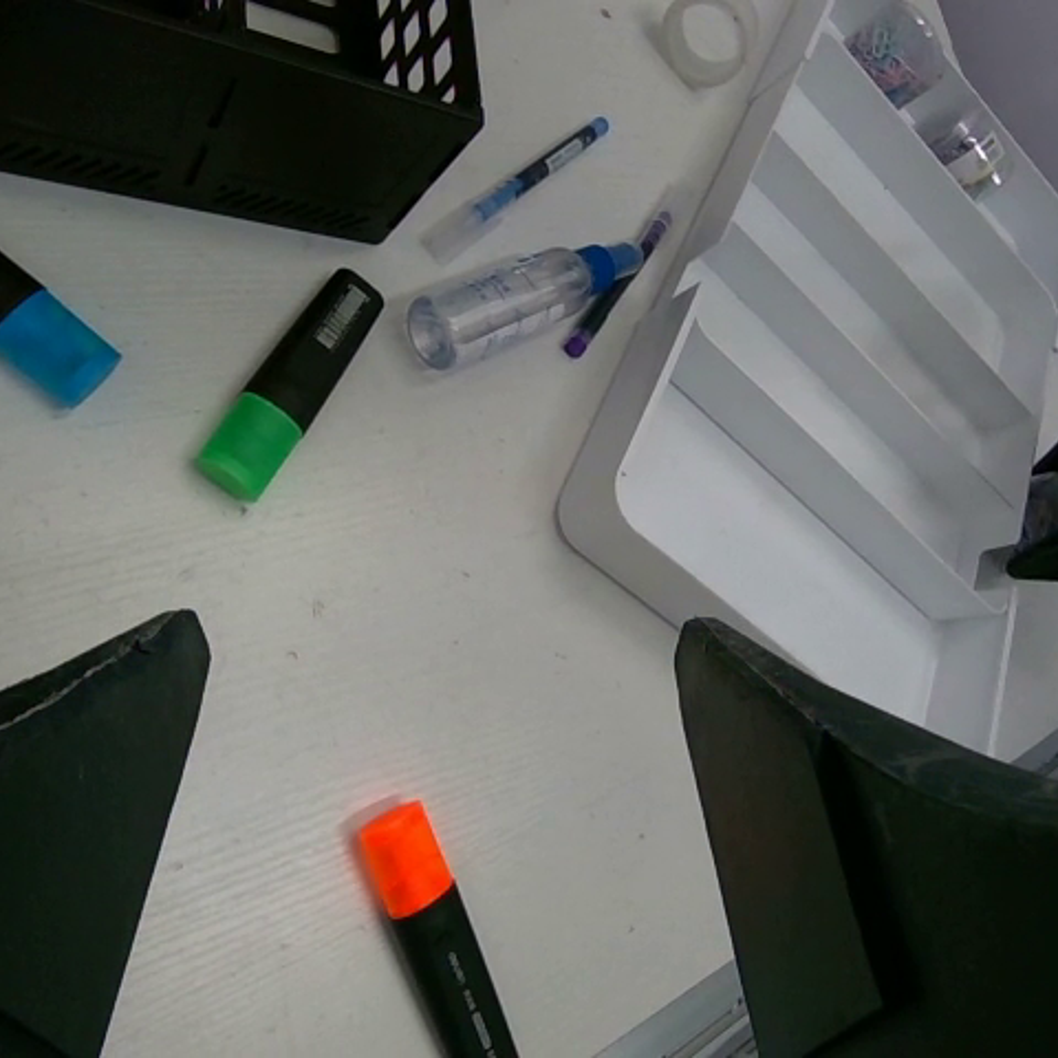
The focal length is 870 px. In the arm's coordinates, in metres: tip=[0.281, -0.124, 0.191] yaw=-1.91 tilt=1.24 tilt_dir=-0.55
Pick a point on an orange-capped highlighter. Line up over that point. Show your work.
Orange-capped highlighter: pixel (422, 904)
Going straight down, the gripper lands at: (192, 714)
Gap right in the picture ≈ 0.083 m
Gap up in the picture ≈ -0.063 m
Picture right, in the arm's axes = (cos(yaw), sin(yaw)) = (cos(-1.91), sin(-1.91)) = (-0.333, -0.943)
Picture up, in the arm's axes = (-sin(yaw), cos(yaw)) = (0.943, -0.333)
Move = gap right × picture right + gap up × picture up = 0.083 × (-0.333, -0.943) + (-0.063) × (0.943, -0.333) = (-0.087, -0.057) m
Goal = tip + move = (0.281, -0.124) + (-0.087, -0.057) = (0.194, -0.181) m
Distance to move = √((-0.087)² + (-0.057)²) = 0.104 m
Lined up to begin with (within 0.02 m)? 0.104 ≥ 0.02, so no
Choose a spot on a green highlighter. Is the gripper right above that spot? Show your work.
Green highlighter: pixel (289, 386)
Going straight down, the gripper lands at: (192, 714)
Gap right in the picture ≈ 0.018 m
Gap up in the picture ≈ 0.118 m
Picture right, in the arm's axes = (cos(yaw), sin(yaw)) = (cos(-1.91), sin(-1.91)) = (-0.333, -0.943)
Picture up, in the arm's axes = (-sin(yaw), cos(yaw)) = (0.943, -0.333)
Move = gap right × picture right + gap up × picture up = 0.018 × (-0.333, -0.943) + 0.118 × (0.943, -0.333) = (0.105, -0.056) m
Goal = tip + move = (0.281, -0.124) + (0.105, -0.056) = (0.386, -0.180) m
Distance to move = √(0.105² + (-0.056)²) = 0.119 m
Lined up (within 0.02 m)? 0.119 ≥ 0.02, so no
